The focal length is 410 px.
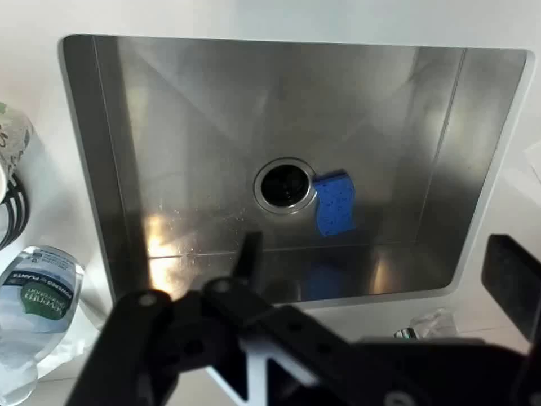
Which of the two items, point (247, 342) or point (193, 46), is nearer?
point (247, 342)

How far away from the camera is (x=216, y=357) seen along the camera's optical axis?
11.6 centimetres

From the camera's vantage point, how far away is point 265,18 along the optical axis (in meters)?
0.461

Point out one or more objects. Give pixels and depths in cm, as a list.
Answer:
- bottle (30, 315): 45.8 cm

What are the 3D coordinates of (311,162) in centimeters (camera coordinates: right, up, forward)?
(7.6, 7.6, 76.5)

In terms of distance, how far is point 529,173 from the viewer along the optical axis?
693mm

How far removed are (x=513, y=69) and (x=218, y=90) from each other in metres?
0.460

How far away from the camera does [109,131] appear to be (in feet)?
2.171

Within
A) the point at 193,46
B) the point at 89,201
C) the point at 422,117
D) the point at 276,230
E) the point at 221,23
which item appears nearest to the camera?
the point at 221,23

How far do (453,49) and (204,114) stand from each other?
0.431m

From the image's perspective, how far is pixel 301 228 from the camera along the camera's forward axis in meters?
0.839

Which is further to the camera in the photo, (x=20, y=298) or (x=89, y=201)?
(x=89, y=201)

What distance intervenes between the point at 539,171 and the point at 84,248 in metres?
0.734

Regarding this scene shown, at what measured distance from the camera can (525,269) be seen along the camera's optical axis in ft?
0.423

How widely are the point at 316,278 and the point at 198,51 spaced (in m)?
0.499

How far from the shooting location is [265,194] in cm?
78.8

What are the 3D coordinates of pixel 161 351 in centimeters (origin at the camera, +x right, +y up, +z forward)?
(-2.6, -3.5, 10.1)

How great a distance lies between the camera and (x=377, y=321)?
33.34 inches
